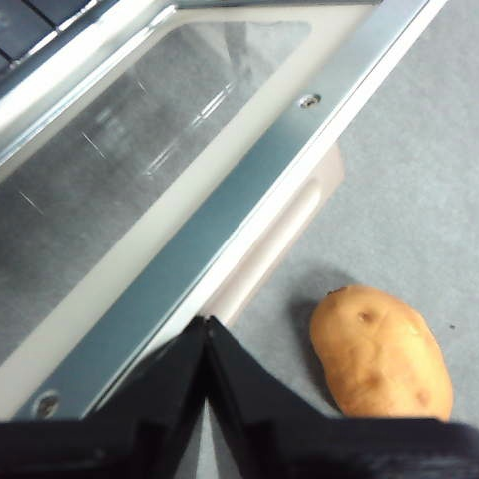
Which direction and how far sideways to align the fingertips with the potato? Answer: 0.094 m to the right
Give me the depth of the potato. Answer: 0.250 m
